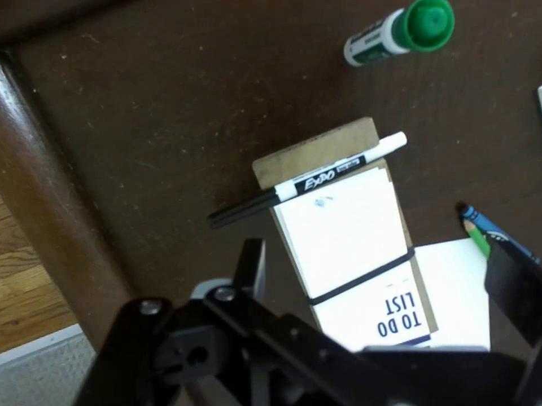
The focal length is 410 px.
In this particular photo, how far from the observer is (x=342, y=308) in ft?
0.920

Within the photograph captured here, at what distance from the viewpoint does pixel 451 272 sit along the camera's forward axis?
298mm

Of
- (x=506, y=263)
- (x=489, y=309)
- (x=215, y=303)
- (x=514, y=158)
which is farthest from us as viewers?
(x=489, y=309)

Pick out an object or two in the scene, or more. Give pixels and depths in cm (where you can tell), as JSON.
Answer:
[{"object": "green pencil", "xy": [477, 236], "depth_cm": 28.6}, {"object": "blue crayon", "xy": [507, 237]}, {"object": "notepad", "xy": [347, 232], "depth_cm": 26.8}, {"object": "white paper", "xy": [454, 292], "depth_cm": 30.2}, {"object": "black marker", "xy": [321, 179], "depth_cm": 25.8}]

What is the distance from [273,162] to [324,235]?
5.8 centimetres

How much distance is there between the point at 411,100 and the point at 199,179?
0.490 feet

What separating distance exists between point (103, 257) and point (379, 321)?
0.629 feet

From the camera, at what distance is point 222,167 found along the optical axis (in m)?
0.277

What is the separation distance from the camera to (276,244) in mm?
291

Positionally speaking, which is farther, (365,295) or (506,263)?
(365,295)

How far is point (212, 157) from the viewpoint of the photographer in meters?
0.275

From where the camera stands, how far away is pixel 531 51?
0.853 feet

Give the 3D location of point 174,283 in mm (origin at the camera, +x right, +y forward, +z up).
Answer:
(-68, 297, -57)

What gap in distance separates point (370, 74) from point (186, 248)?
0.557 feet

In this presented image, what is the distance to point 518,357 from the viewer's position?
0.318 m

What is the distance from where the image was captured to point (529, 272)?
0.414 feet

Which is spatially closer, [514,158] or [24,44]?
[24,44]

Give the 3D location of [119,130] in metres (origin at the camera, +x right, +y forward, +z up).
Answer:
(-0.096, 0.269, 0.046)
